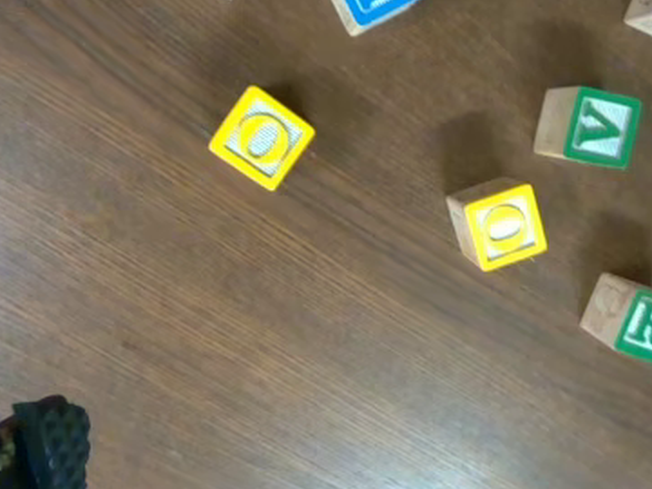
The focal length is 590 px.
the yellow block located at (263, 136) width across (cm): 3.1
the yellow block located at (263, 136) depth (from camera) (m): 0.228
